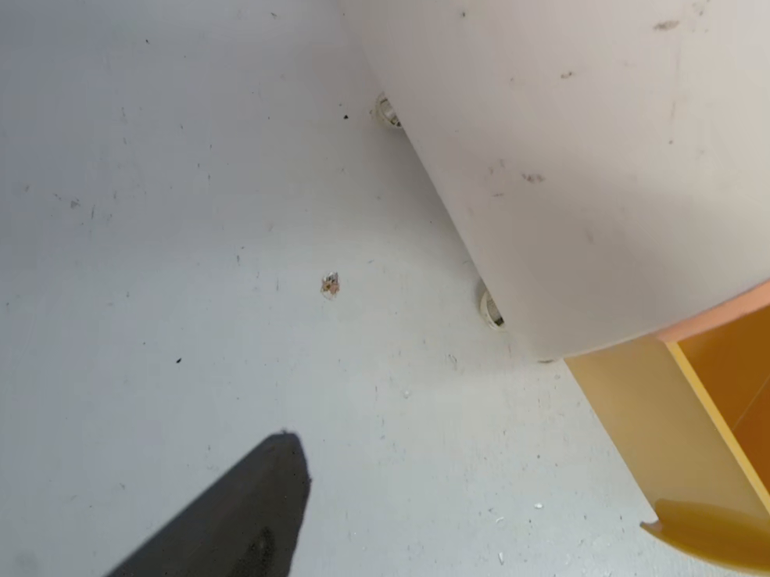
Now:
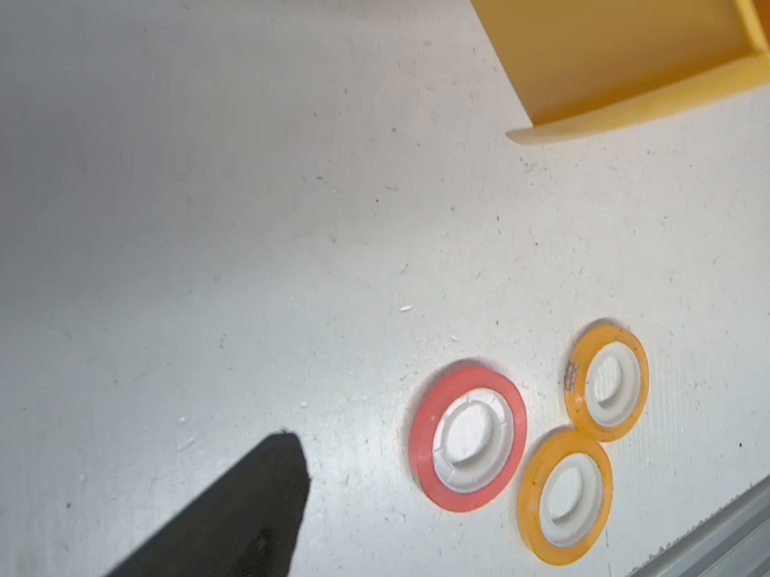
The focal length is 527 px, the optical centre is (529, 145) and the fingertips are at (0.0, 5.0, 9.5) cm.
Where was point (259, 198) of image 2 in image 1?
[451, 537]
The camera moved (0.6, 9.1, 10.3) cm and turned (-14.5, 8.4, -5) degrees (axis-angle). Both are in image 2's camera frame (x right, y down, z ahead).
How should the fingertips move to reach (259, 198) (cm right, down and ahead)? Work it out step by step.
Match in image 1: (451, 537)
Lens distortion: small, but non-square pixels can throw off triangulation
Depth by eye ≈ 19.5 cm
Right of the camera = (x - centre x) × depth / focal length = (259 - 529) × 19.5 / 527 = -10.0 cm
Down from the camera = (y - centre y) × depth / focal length = (198 - 145) × 19.5 / 527 = 2.0 cm
Offset = (right, down, depth) - fingertips = (-10.0, 2.0, 19.5) - (0.0, 5.0, 9.5) = (-10.0, -3.0, 10.0) cm
Between the fingers? no
